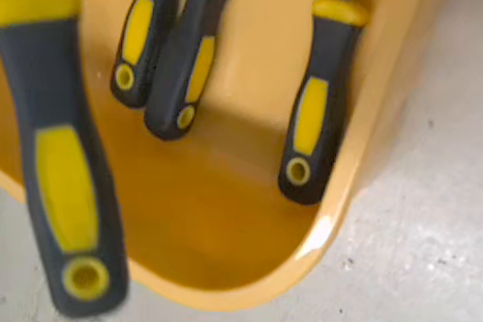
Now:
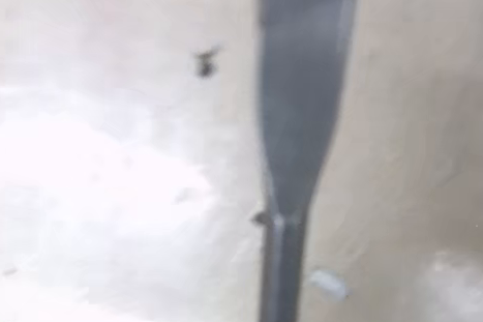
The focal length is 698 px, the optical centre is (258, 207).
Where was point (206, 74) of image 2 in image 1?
out of view
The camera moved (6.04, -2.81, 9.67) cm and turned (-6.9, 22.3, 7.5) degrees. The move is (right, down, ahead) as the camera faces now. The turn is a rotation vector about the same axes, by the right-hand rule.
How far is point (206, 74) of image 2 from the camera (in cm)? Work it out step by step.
Same point in image 1: out of view, so can't triangulate
Depth ~ 10.8 cm
